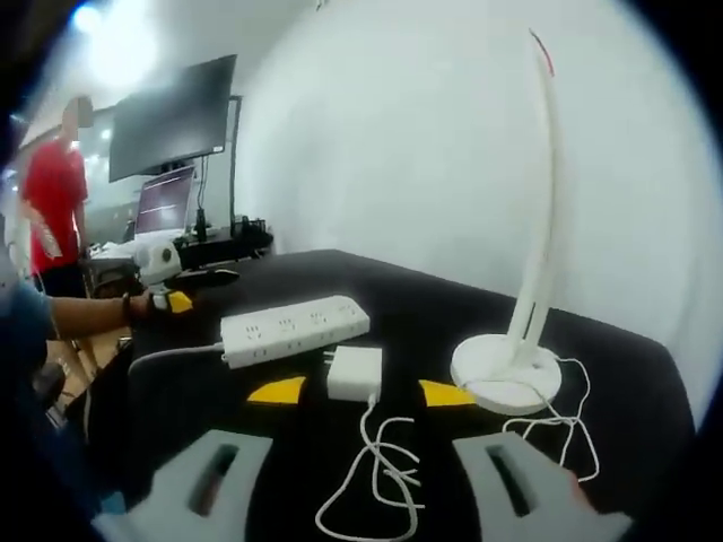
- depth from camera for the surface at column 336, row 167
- roughly 90.6 cm
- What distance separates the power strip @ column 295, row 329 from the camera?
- roughly 29.0 cm
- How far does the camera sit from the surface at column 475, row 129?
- roughly 48.1 cm
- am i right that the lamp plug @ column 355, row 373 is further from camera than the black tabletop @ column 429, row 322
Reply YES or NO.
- NO
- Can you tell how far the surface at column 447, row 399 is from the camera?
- roughly 8.8 cm
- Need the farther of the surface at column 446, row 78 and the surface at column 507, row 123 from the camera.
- the surface at column 446, row 78
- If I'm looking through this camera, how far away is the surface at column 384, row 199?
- roughly 75.3 cm
